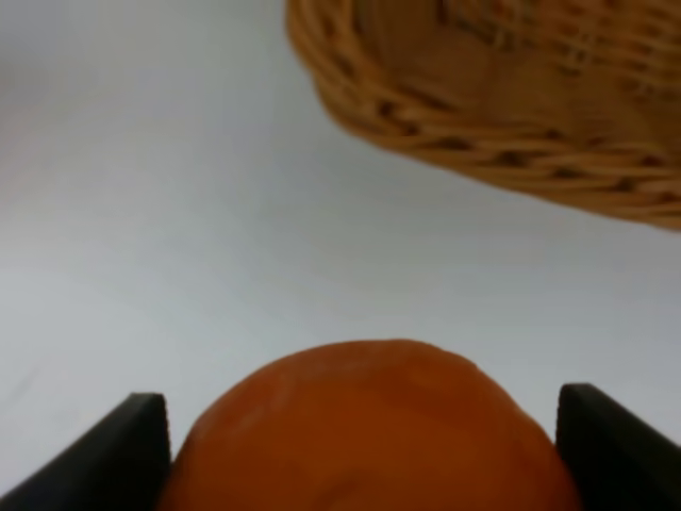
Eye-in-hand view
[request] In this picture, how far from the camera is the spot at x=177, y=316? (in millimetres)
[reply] 236
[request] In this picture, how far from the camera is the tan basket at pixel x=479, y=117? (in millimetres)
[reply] 149
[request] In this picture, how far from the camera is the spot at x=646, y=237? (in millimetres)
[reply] 246
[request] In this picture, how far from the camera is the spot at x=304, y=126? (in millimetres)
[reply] 228
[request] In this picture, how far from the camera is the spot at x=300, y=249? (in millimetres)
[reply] 236
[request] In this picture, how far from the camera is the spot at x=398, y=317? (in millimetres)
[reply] 243
